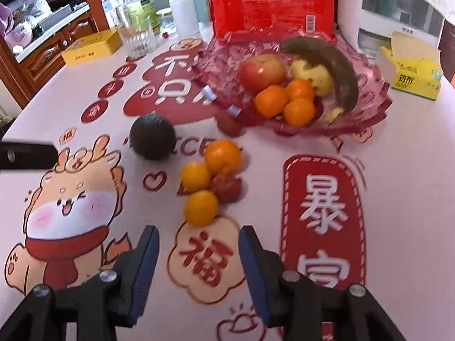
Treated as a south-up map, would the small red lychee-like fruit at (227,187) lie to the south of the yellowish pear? No.
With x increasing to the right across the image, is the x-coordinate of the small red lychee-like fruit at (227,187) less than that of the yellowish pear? Yes.
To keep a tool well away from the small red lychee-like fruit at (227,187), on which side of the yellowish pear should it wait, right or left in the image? Right.
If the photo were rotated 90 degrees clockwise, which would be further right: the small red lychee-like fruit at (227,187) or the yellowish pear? The yellowish pear.
